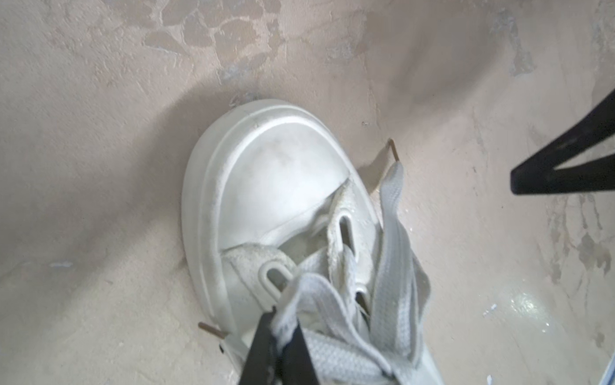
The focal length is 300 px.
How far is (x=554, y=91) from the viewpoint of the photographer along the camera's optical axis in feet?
0.912

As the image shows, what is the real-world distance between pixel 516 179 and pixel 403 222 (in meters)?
0.077

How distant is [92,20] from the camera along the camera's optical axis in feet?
0.445

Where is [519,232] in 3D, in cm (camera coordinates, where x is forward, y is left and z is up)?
(26.4, -17.1, -2.8)

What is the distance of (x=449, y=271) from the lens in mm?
235

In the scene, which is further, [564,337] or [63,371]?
[564,337]

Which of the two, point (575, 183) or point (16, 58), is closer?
point (16, 58)

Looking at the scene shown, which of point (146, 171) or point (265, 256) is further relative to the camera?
point (146, 171)

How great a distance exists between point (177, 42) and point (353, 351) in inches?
6.42

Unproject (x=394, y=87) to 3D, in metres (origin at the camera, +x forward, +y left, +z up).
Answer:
(0.211, -0.061, 0.071)

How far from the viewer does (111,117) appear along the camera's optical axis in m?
0.142

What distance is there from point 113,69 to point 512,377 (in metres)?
0.346

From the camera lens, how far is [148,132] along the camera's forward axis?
14.9 centimetres

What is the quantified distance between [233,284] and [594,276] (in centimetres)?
33.8

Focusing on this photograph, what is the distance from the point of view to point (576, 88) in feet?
0.950

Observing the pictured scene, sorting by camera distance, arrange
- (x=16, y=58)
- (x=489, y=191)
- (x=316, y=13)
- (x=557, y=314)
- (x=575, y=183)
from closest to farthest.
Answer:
1. (x=16, y=58)
2. (x=575, y=183)
3. (x=316, y=13)
4. (x=489, y=191)
5. (x=557, y=314)

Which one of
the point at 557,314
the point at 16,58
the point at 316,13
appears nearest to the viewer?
the point at 16,58

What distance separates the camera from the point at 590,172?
0.509ft

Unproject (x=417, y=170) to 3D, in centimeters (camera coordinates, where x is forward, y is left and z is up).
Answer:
(22.1, -7.8, 1.6)

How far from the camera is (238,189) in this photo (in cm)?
12.3

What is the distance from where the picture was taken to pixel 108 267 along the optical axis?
14.6 cm

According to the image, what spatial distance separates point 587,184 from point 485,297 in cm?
12.3

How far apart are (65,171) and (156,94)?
0.187 feet
